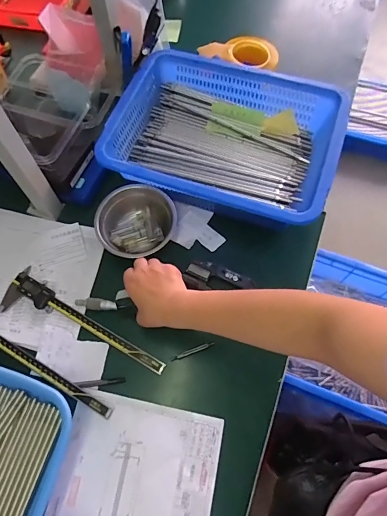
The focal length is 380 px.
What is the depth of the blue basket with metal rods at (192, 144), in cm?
62.6
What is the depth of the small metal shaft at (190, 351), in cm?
56.1
